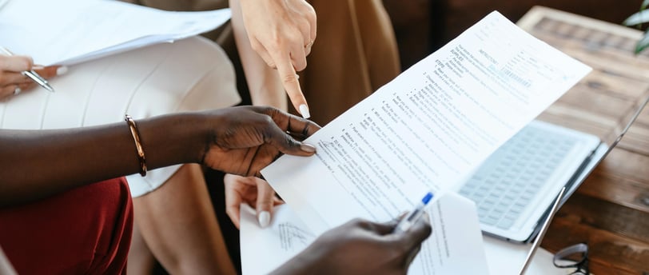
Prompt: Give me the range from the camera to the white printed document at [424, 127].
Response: 1034 mm.

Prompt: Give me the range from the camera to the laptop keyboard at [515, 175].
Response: 1245 mm.

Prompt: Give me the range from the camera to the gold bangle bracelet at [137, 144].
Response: 1127 mm.

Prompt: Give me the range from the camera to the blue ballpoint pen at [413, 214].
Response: 956 mm.

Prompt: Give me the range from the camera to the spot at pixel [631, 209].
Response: 1190 mm.

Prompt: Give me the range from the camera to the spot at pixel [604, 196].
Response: 1207 mm.

